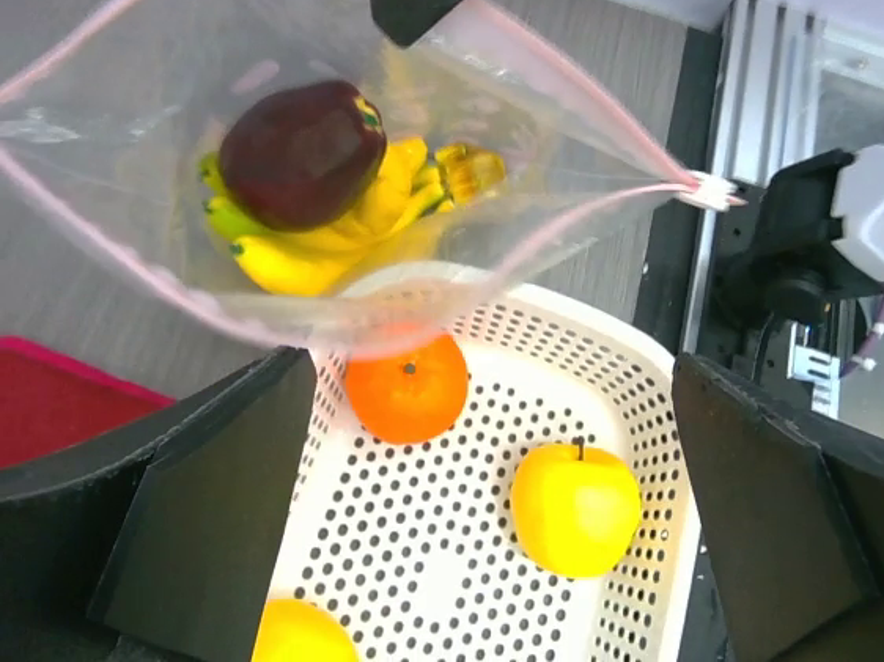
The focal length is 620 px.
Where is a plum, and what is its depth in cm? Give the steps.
Location: (299, 158)
Edge pixels: (246, 211), (361, 96)
Size in the image = sqrt((361 - 246)^2 + (211 - 96)^2) = 163 px
True size ≈ 8.3 cm
Depth = focal length * true size / size in the image = 620 * 8.3 / 163 = 31.6 cm
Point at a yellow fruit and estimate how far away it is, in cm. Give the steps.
Location: (574, 496)
Edge pixels: (548, 570), (596, 449)
Size in the image = sqrt((596 - 548)^2 + (570 - 449)^2) = 130 px
True size ≈ 7.4 cm
Depth = focal length * true size / size in the image = 620 * 7.4 / 130 = 35.3 cm
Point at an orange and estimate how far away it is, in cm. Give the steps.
Location: (406, 398)
Edge pixels: (354, 410), (467, 379)
Size in the image = sqrt((467 - 354)^2 + (410 - 379)^2) = 117 px
True size ≈ 6.9 cm
Depth = focal length * true size / size in the image = 620 * 6.9 / 117 = 36.6 cm
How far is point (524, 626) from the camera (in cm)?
38.9
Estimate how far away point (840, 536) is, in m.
0.077
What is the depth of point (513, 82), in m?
0.187
